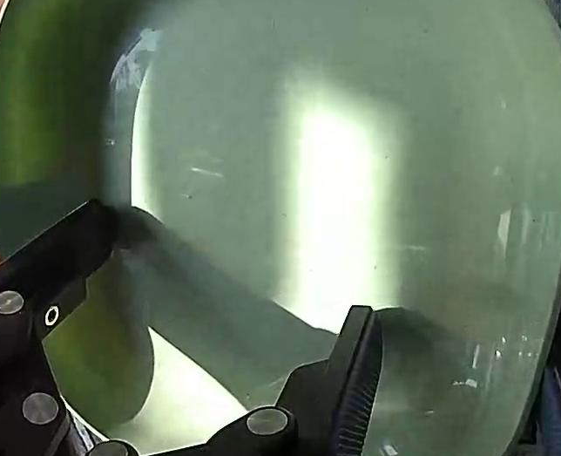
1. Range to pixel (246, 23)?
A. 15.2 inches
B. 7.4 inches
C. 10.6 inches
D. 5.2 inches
D
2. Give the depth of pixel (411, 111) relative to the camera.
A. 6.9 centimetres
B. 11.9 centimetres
B
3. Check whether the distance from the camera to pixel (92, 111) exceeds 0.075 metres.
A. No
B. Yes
B
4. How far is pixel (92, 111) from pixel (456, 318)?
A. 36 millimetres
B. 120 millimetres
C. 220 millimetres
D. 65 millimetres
B
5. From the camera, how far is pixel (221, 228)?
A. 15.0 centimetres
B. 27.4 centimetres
A
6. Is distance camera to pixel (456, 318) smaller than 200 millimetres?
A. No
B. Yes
B
